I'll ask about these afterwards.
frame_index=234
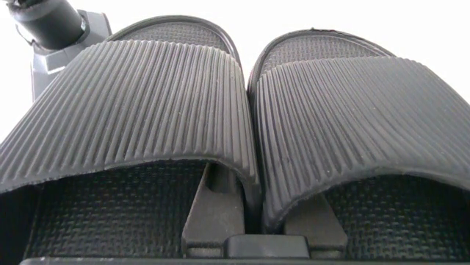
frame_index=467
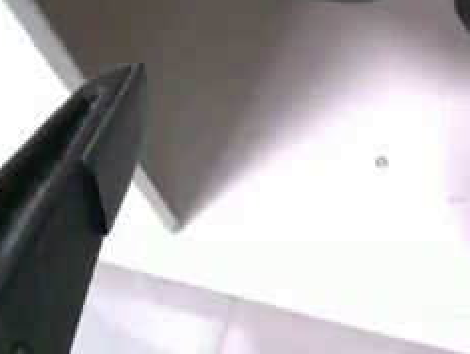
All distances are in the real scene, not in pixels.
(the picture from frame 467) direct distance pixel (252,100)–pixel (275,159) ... 4.7 cm
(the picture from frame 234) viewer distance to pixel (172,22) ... 16.0 cm
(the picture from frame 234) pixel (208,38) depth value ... 15.4 cm
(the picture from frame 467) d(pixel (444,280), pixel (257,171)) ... 14.0 cm
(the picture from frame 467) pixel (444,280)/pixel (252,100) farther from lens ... Pixel (252,100)
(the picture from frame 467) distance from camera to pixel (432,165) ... 41.8 cm
